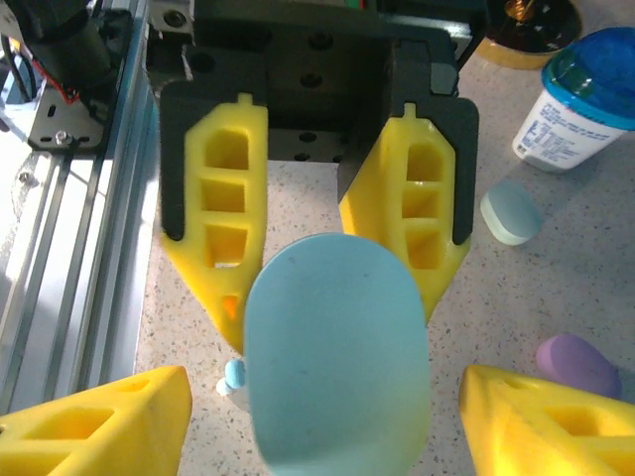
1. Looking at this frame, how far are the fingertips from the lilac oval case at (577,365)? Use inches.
It measures 11 in.
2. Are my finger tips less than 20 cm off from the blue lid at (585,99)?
Nope.
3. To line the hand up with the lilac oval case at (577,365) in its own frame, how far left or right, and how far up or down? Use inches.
Shift 8 in to the right and 6 in down.
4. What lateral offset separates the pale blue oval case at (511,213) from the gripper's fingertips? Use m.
Should be 0.17 m to the right.
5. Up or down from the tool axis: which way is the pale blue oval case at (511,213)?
Go down.
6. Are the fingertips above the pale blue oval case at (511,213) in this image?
Nope.
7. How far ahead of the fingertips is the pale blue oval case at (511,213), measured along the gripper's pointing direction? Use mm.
Roughly 256 mm.
